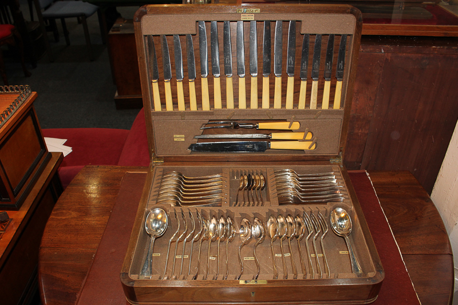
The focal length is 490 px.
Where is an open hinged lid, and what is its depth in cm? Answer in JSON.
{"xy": [248, 78], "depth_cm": 110.0}
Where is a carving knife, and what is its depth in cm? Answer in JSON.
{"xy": [251, 145], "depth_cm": 112.7}
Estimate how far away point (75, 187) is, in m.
1.179
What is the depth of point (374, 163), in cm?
138.0
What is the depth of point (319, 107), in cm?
111.2
